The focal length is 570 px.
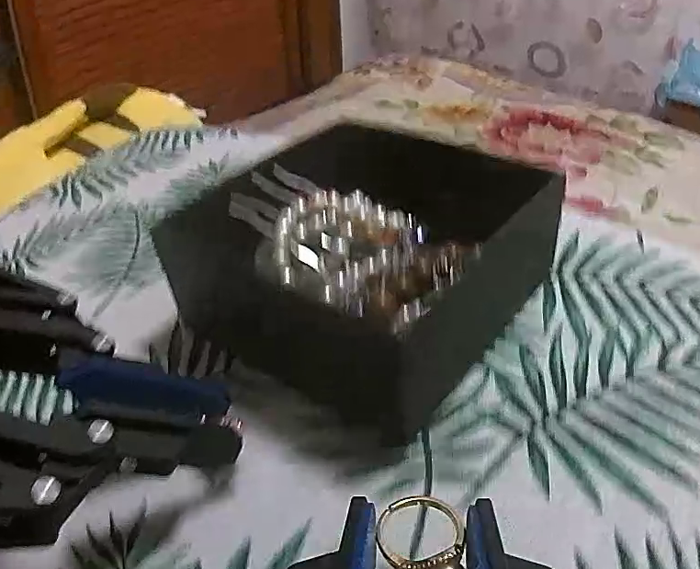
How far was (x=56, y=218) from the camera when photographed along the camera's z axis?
384 mm

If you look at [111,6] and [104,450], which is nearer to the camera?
[104,450]

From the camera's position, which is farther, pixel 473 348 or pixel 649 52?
pixel 649 52

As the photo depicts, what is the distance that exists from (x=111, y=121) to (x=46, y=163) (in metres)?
0.122

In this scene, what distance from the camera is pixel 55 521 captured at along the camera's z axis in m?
0.115

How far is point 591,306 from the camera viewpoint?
243mm

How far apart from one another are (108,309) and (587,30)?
2013 mm

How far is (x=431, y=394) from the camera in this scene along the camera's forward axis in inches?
7.49

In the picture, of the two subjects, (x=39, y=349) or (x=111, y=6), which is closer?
(x=39, y=349)

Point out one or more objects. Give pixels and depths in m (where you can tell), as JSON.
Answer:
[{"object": "pearl", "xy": [424, 550]}, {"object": "floral quilt", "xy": [654, 154], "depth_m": 1.053}]

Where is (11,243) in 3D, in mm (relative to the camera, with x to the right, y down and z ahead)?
(-252, -40, 368)

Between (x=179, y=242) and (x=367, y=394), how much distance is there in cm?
9.4

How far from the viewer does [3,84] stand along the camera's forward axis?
0.807 m

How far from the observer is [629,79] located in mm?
1782

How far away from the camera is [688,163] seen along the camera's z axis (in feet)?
3.364

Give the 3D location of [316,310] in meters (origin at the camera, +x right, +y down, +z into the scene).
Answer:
(-0.010, 0.008, 0.177)

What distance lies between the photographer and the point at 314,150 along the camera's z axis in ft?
0.946

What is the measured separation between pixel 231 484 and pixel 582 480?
0.123 m
